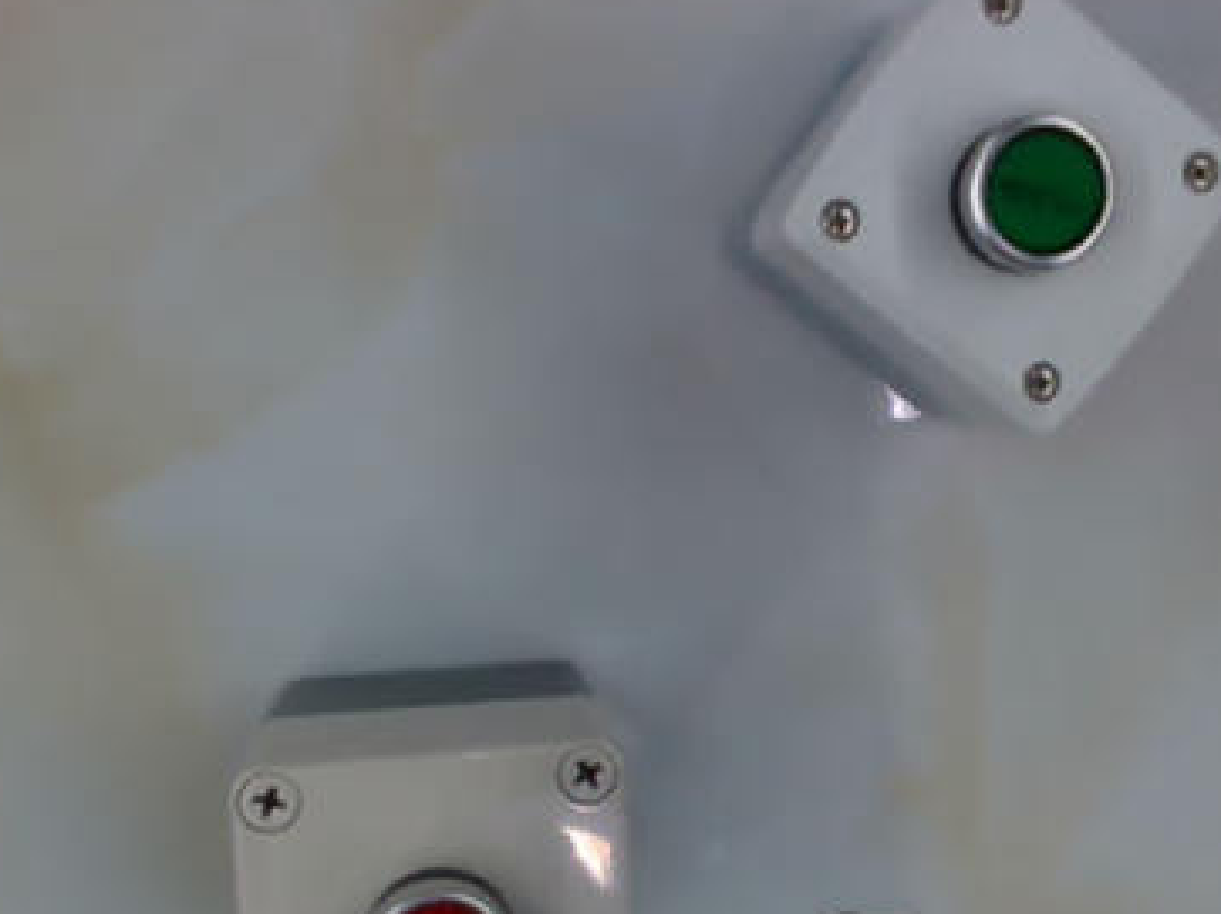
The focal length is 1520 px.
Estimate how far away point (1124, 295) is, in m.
0.31
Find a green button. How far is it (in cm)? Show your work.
Location: (1043, 193)
Endpoints: (1018, 248), (1074, 137)
Span in the image = √((1074 - 1018)² + (248 - 137)²) = 124 px
True span ≈ 2.3 cm
Depth = focal length · true span / span in the image = 1520 · 2.3 / 124 = 28.2 cm
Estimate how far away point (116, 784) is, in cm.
36.7
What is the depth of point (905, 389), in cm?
38.0
